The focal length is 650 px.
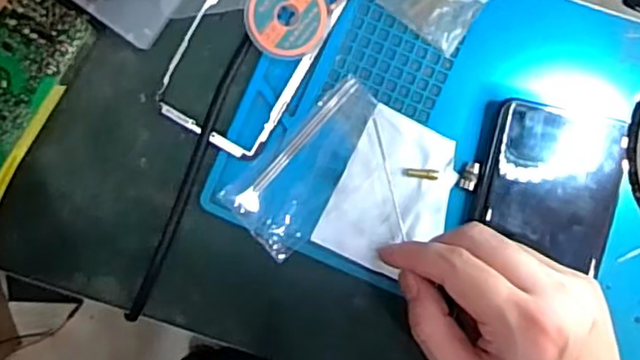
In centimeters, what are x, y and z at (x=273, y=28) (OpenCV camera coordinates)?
(-2.5, -8.1, 34.7)

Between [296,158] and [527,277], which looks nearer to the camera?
[527,277]

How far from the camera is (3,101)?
1.095ft

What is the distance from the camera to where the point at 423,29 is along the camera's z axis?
365 mm

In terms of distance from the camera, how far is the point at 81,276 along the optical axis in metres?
0.363

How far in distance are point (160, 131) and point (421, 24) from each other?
15.8 centimetres

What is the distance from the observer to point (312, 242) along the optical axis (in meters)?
0.368

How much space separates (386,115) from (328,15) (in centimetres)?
6.5

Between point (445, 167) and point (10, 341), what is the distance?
3.167ft

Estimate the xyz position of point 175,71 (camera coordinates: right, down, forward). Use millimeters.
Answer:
(-80, -60, 358)

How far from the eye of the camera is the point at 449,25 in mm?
364

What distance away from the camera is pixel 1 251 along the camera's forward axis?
0.357 metres

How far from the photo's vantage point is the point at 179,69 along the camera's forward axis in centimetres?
35.8

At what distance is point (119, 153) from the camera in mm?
359

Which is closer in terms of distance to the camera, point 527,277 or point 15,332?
point 527,277

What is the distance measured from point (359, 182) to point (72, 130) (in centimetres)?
16.4

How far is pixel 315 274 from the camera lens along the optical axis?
0.376 metres

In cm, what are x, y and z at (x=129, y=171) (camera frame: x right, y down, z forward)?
(-10.7, -0.5, 35.9)

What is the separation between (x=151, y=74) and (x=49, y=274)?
0.126 metres

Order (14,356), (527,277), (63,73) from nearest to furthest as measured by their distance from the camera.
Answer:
(527,277), (63,73), (14,356)

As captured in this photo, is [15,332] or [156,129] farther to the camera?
[15,332]

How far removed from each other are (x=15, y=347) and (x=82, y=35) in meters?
0.918

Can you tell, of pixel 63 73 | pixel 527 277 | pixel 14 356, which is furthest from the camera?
pixel 14 356
